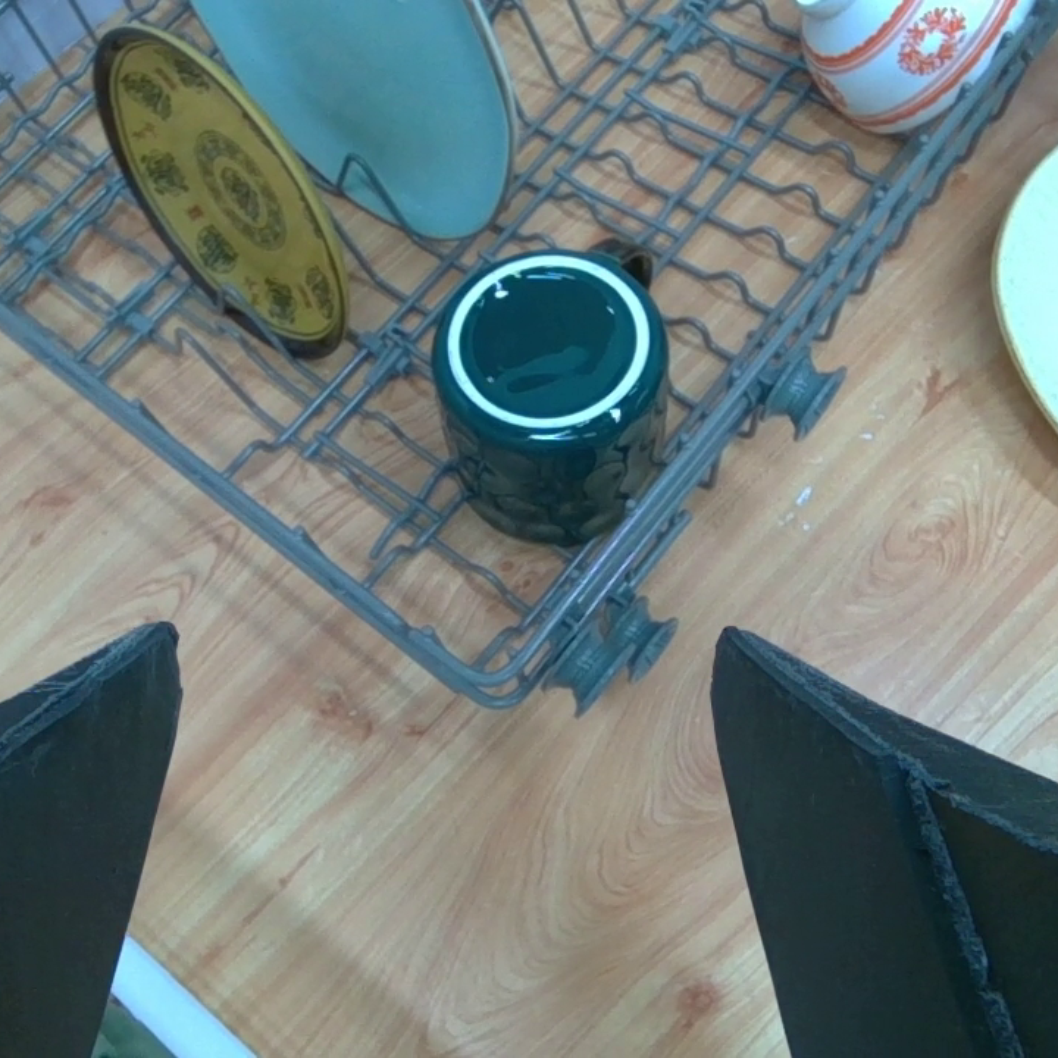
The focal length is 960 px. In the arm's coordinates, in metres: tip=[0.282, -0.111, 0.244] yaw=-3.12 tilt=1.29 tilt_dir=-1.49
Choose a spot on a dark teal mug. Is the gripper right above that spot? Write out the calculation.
Dark teal mug: at (551, 393)
Going straight down, the gripper lands at: (567, 831)
Error right in the picture ≈ 0.008 m
Error up in the picture ≈ 0.135 m
Picture right, in the arm's axes = (cos(yaw), sin(yaw)) = (cos(-3.12), sin(-3.12)) = (-1.000, -0.022)
Picture up, in the arm's axes = (-sin(yaw), cos(yaw)) = (0.022, -1.000)
Move = error right × picture right + error up × picture up = 0.008 × (-1.000, -0.022) + 0.135 × (0.022, -1.000) = (-0.005, -0.135) m
Target = tip + move = (0.282, -0.111) + (-0.005, -0.135) = (0.277, -0.246) m
Length of the move = √((-0.005)² + (-0.135)²) = 0.135 m
Lined up (within 0.02 m)? 0.135 ≥ 0.02, so no
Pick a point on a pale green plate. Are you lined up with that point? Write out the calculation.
Pale green plate: at (368, 100)
Going straight down, the gripper lands at: (567, 831)
Error right in the picture ≈ -0.068 m
Error up in the picture ≈ 0.303 m
Picture right, in the arm's axes = (cos(yaw), sin(yaw)) = (cos(-3.12), sin(-3.12)) = (-1.000, -0.022)
Picture up, in the arm's axes = (-sin(yaw), cos(yaw)) = (0.022, -1.000)
Move = error right × picture right + error up × picture up = -0.068 × (-1.000, -0.022) + 0.303 × (0.022, -1.000) = (0.075, -0.302) m
Target = tip + move = (0.282, -0.111) + (0.075, -0.302) = (0.357, -0.413) m
Length of the move = √(0.075² + (-0.302)²) = 0.311 m
Lined up (within 0.02 m)? 0.311 ≥ 0.02, so no
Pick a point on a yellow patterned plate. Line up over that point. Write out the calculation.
Yellow patterned plate: at (221, 182)
Going straight down, the gripper lands at: (567, 831)
Error right in the picture ≈ -0.134 m
Error up in the picture ≈ 0.268 m
Picture right, in the arm's axes = (cos(yaw), sin(yaw)) = (cos(-3.12), sin(-3.12)) = (-1.000, -0.022)
Picture up, in the arm's axes = (-sin(yaw), cos(yaw)) = (0.022, -1.000)
Move = error right × picture right + error up × picture up = -0.134 × (-1.000, -0.022) + 0.268 × (0.022, -1.000) = (0.140, -0.265) m
Target = tip + move = (0.282, -0.111) + (0.140, -0.265) = (0.422, -0.376) m
Length of the move = √(0.140² + (-0.265)²) = 0.300 m
Lined up before the move (within 0.02 m)? 0.300 ≥ 0.02, so no
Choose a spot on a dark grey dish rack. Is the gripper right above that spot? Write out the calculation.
Dark grey dish rack: at (160, 332)
Going straight down, the gripper lands at: (567, 831)
Error right in the picture ≈ -0.192 m
Error up in the picture ≈ 0.242 m
Picture right, in the arm's axes = (cos(yaw), sin(yaw)) = (cos(-3.12), sin(-3.12)) = (-1.000, -0.022)
Picture up, in the arm's axes = (-sin(yaw), cos(yaw)) = (0.022, -1.000)
Move = error right × picture right + error up × picture up = -0.192 × (-1.000, -0.022) + 0.242 × (0.022, -1.000) = (0.197, -0.238) m
Target = tip + move = (0.282, -0.111) + (0.197, -0.238) = (0.479, -0.349) m
Length of the move = √(0.197² + (-0.238)²) = 0.309 m
Lined up (within 0.02 m)? 0.309 ≥ 0.02, so no
